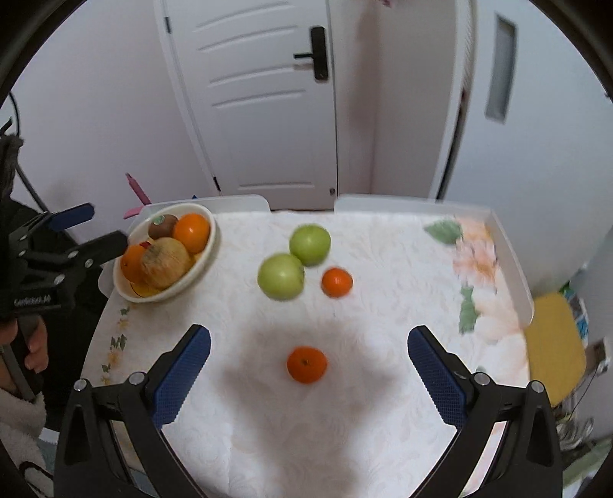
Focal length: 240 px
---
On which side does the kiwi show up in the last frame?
Left
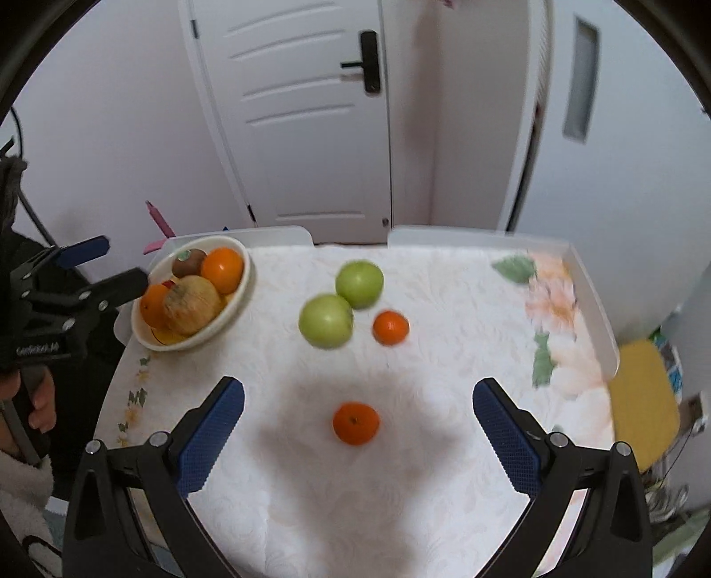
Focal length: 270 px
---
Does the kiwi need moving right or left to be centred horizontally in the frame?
Right
